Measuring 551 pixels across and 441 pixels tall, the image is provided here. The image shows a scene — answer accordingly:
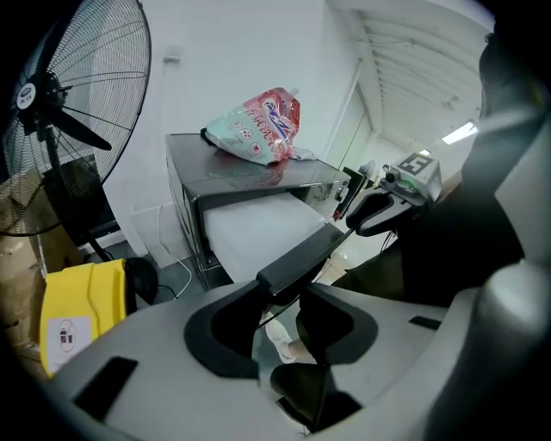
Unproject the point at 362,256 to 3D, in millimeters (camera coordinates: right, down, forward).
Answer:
(1754, 776, 2363)

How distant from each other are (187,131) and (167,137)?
1.192 feet

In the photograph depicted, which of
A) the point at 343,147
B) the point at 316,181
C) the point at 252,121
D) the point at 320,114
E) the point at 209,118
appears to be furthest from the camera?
the point at 343,147

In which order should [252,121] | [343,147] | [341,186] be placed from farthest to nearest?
1. [343,147]
2. [341,186]
3. [252,121]

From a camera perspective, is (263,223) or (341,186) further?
(341,186)

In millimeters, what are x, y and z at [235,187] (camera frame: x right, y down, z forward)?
(-55, -42, 162)

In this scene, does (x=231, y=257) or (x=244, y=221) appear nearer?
(x=231, y=257)

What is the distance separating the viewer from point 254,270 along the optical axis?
128 millimetres

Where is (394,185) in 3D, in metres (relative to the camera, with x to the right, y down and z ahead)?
(0.212, -0.061, 0.184)

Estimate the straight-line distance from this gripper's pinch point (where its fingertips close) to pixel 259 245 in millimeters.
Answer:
52

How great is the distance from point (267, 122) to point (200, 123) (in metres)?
0.637

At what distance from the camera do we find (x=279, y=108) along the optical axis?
282 mm

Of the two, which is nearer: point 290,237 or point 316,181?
point 290,237

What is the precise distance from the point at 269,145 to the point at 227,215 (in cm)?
18.3

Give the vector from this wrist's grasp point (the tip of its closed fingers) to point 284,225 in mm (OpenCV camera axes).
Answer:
(2, -45, 74)

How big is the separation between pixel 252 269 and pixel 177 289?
91.1 cm

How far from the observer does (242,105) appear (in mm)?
230

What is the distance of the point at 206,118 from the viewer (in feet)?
1.886

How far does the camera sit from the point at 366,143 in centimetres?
370.0

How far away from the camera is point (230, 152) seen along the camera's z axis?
25.0 cm

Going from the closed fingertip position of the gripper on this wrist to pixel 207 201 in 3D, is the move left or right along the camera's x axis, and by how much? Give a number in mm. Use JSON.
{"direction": "left", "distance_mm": 91}

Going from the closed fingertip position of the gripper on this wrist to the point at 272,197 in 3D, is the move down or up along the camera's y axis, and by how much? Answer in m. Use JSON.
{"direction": "up", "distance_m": 0.091}

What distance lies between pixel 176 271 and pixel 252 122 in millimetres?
1000

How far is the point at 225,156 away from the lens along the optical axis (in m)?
0.250

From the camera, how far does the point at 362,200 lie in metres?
0.215

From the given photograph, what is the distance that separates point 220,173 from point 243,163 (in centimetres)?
7.7

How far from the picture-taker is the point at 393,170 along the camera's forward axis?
18.3cm
